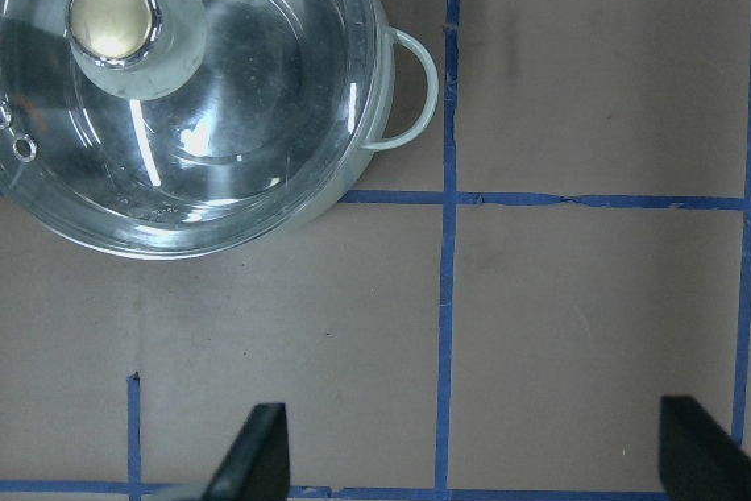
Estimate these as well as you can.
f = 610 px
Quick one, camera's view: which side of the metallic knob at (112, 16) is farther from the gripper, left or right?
left
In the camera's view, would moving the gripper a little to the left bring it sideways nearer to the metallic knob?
yes
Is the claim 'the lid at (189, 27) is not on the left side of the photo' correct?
no
